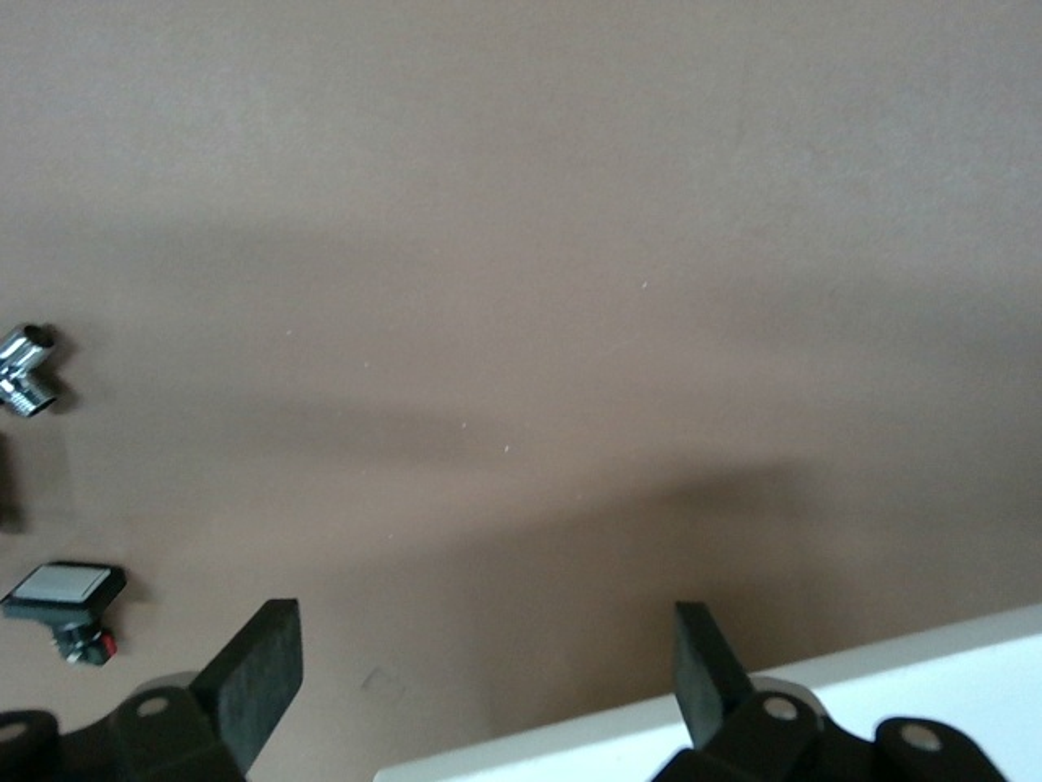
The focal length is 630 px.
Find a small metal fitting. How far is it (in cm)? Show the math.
Position in the image: (26, 346)
Opposite edges: (28, 325), (28, 416)
Span in the image = 416 - 325 = 91 px
Actual span ≈ 4.7 cm
Distance from the camera = focal length × actual span / span in the image = 630 × 4.7 / 91 = 32.5 cm
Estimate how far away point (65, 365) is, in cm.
33.3
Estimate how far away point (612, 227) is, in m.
0.30
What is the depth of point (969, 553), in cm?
34.3
